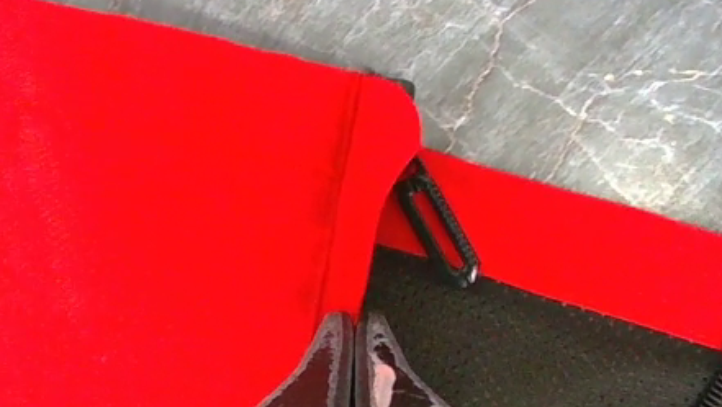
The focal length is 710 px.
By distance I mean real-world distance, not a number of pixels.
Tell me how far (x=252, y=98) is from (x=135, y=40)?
0.091 feet

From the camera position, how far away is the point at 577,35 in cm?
14.8

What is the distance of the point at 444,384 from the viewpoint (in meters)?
0.16

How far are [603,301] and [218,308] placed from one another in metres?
0.08

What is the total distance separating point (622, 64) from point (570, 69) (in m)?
0.01

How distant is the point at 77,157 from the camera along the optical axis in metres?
0.15

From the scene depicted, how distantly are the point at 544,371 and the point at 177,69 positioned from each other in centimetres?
10.2

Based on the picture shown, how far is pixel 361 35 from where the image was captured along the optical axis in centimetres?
15.5

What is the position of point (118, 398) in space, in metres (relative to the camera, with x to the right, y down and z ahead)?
(-0.055, 0.044, 0.159)

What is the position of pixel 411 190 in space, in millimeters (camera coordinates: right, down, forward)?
(11, -3, 151)

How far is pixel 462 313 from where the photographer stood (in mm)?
154

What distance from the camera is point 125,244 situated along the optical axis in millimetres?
155

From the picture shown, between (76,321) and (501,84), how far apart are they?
10.8 centimetres

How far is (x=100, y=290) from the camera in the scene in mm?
157

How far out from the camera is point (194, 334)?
15.6 centimetres

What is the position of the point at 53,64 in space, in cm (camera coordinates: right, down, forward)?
(-6.5, -2.9, 15.2)

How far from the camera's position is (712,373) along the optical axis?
5.77 inches

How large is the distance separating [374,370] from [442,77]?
0.07 meters
